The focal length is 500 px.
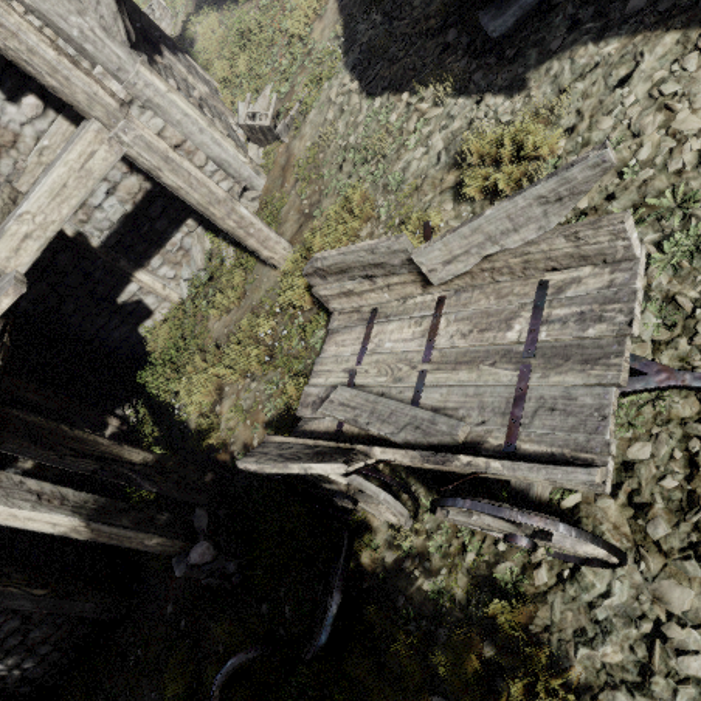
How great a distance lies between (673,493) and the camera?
3022 mm

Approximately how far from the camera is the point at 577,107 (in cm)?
482

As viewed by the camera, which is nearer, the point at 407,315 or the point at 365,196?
the point at 407,315

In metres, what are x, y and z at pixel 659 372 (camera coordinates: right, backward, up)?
(1.92, -2.89, -0.14)

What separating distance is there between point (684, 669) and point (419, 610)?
1.97 meters

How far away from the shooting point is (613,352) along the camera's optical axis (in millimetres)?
2816

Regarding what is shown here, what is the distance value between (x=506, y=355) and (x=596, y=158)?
1308 millimetres

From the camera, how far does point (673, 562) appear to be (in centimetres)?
287

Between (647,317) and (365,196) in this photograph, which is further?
(365,196)

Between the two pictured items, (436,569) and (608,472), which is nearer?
(608,472)

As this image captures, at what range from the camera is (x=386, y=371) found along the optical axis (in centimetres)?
422

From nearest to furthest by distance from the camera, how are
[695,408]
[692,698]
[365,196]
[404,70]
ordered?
1. [692,698]
2. [695,408]
3. [365,196]
4. [404,70]

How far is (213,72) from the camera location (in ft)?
42.2

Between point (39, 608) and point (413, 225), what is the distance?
21.6 ft

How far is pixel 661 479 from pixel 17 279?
21.3 ft

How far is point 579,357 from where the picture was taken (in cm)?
297

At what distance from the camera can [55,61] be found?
567 centimetres

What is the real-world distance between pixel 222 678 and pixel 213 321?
542 centimetres

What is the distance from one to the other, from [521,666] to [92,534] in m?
3.77

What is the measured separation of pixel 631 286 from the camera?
2914 mm

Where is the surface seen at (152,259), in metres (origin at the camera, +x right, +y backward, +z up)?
(-3.46, -9.43, 1.56)

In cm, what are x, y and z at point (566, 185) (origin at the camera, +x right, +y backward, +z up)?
(128, -289, 96)

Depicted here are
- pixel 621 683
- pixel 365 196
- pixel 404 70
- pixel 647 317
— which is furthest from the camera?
pixel 404 70
